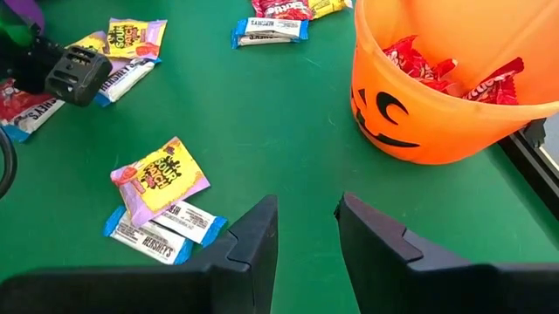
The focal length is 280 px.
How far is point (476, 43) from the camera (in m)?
0.297
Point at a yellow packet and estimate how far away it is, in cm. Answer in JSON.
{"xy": [134, 36], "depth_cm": 38.6}
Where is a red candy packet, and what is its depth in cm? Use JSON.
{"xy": [495, 91], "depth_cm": 26.9}
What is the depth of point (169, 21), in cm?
41.1
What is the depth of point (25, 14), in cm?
36.6
